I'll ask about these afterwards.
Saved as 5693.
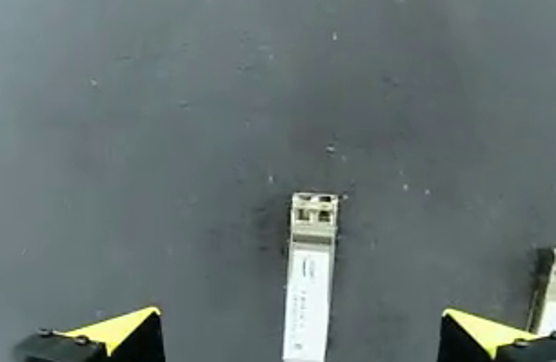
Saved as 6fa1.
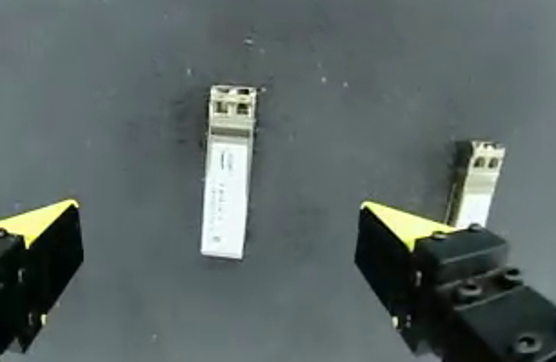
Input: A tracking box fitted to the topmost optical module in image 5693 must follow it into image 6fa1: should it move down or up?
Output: Up.
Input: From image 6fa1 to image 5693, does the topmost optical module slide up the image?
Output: No.
